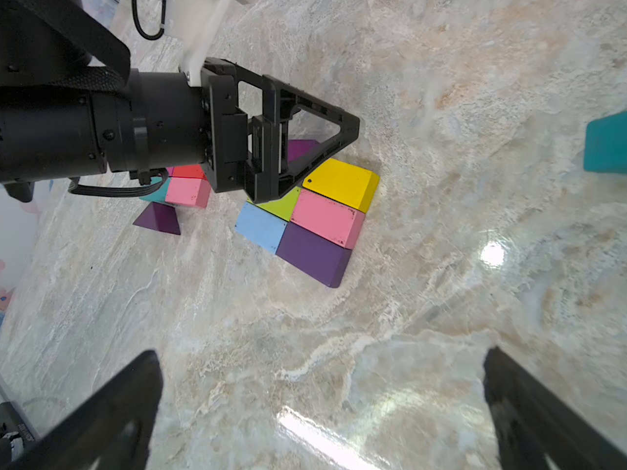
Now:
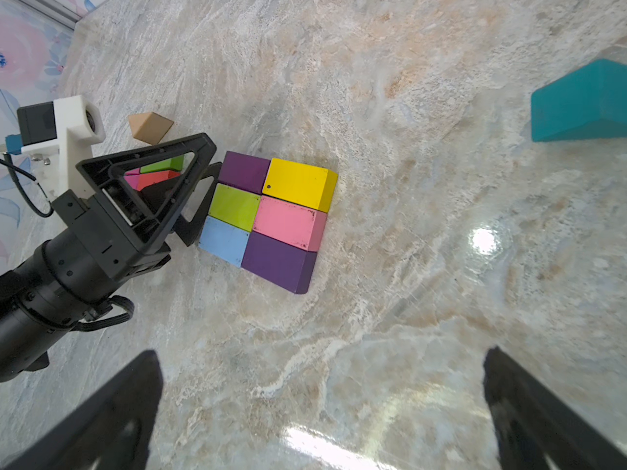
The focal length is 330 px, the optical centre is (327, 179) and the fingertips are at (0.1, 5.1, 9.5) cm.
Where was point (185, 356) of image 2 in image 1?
[212, 331]
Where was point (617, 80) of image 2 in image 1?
out of view
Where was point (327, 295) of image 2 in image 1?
[359, 292]
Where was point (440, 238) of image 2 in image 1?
[479, 252]
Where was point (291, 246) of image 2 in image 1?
[327, 241]
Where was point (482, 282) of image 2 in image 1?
[518, 300]
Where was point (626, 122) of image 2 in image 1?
out of view
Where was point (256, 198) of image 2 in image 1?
[296, 190]
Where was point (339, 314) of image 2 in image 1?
[370, 311]
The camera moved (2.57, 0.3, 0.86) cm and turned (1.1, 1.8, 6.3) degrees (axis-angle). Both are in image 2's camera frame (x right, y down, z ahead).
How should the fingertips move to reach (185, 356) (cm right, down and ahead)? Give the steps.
In image 1: (212, 331)
Lens distortion: small
Without the rotation = (212, 331) rotated by (-1.1, -1.8, -6.3) degrees = (217, 353)
Parallax in x = 217 - 185 = 32 px
Pixels from centre = 217 - 327 = -110 px
Depth = (focal length * move right - pixels from centre * move ahead) / parallax = (330 * 2.57 - (-110) * 0.86) / 32 = (848.1 - (-94.6)) / 32 = 942.7 / 32 = 29.5 cm
Right of the camera ~ -12.7 cm
Down from the camera ~ 14.8 cm
Offset = (right, down, depth) - fingertips = (-12.7, 14.8, 29.5) - (0.1, 5.1, 9.5) = (-12.8, 9.7, 20.0) cm
Between the fingers? no
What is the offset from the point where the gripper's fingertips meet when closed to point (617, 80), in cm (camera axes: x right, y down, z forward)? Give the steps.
In image 1: out of view, so can't triangulate
Depth ~ 16.1 cm
Right of the camera ~ 14.3 cm
Down from the camera ~ -4.6 cm
Offset = (right, down, depth) - fingertips = (14.3, -4.6, 16.1) - (0.1, 5.1, 9.5) = (14.2, -9.7, 6.6) cm
Between the fingers? no
